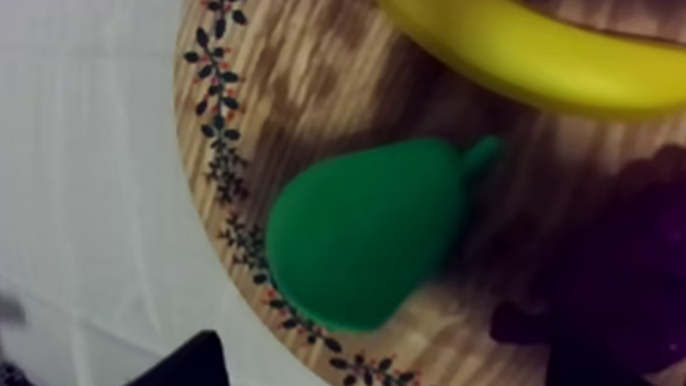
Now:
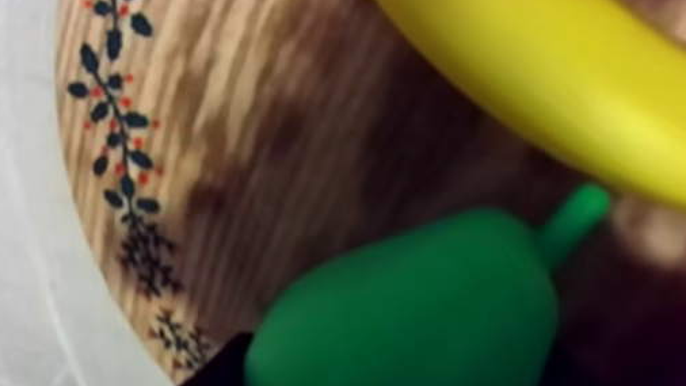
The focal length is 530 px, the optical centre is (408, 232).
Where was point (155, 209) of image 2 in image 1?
[236, 137]
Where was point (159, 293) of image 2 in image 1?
[230, 200]
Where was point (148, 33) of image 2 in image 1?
[243, 22]
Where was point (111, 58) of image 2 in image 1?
[217, 37]
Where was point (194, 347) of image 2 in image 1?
[250, 243]
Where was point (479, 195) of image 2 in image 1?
[443, 123]
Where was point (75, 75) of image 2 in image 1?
[190, 47]
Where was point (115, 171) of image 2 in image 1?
[211, 111]
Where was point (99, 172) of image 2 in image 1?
[200, 112]
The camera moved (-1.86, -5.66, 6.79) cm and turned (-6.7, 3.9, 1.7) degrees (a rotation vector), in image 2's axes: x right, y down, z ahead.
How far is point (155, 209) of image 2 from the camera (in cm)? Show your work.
Match in image 1: (236, 137)
Lens distortion: too large to triangulate
Depth by eye ≈ 13.7 cm
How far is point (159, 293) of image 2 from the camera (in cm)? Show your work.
Match in image 1: (230, 200)
Lens distortion: too large to triangulate
Depth by eye ≈ 14.8 cm
